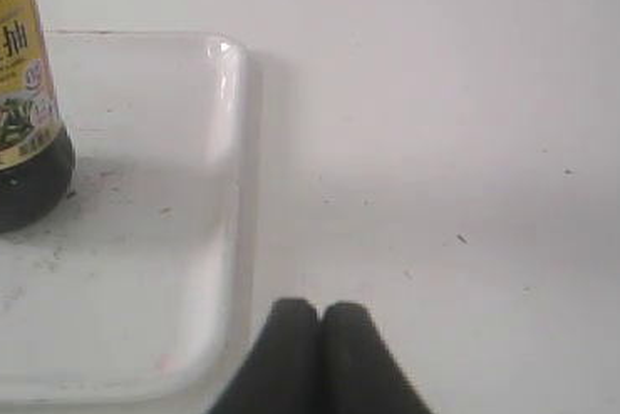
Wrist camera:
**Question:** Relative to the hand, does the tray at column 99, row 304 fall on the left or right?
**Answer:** left

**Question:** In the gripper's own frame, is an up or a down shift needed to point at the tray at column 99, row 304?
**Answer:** down

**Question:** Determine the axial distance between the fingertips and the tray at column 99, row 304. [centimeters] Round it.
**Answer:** 19 cm

